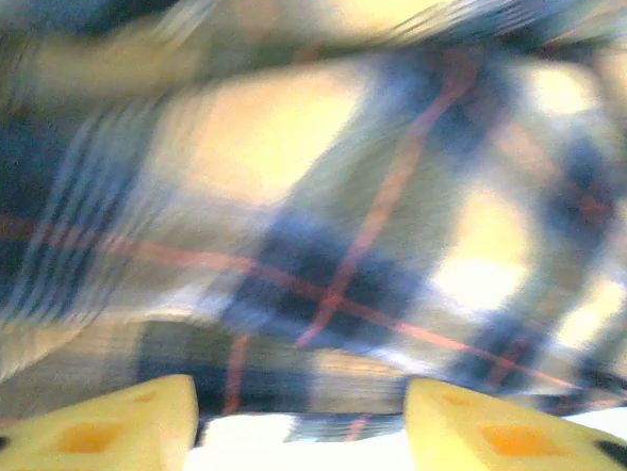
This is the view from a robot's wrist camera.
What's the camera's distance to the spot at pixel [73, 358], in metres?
0.149 m.
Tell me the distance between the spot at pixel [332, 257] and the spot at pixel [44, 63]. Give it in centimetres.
11.8 cm.
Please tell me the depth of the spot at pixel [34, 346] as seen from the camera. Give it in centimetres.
14.1 cm.
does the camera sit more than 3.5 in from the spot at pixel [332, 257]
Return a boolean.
True
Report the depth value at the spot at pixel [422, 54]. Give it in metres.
0.167 m.
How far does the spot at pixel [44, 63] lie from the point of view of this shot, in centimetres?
12.0 cm.
